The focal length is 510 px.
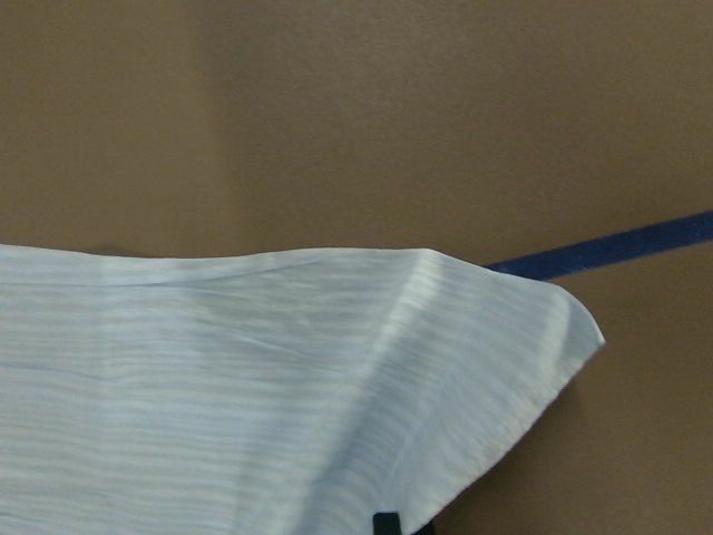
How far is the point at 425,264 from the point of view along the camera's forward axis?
18.6 centimetres

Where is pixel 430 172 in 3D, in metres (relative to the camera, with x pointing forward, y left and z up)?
(0.189, -0.027, 0.034)

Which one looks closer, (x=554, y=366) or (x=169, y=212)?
(x=554, y=366)

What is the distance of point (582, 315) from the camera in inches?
6.84

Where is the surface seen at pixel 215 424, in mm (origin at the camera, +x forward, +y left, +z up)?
(198, 55, -61)

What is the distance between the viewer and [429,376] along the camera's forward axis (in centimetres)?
18.3

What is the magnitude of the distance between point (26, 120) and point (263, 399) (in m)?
0.150

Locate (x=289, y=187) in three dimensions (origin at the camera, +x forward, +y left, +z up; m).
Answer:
(0.196, 0.026, 0.030)

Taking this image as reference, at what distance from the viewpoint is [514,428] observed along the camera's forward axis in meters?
0.170

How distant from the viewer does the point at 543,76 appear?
0.183 meters

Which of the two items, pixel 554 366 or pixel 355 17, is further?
pixel 355 17

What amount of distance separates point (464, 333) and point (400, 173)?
2.47 inches

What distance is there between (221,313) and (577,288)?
0.132m

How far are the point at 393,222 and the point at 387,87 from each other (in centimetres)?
5.0

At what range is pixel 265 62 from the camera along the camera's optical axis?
0.645ft

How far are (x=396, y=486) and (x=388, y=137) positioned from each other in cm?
12.5

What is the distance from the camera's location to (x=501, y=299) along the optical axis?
0.588 ft

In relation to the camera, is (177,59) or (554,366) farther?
(177,59)

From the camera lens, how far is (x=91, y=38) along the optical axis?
20.6cm

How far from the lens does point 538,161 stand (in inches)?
7.24

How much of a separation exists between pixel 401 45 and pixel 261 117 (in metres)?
0.059
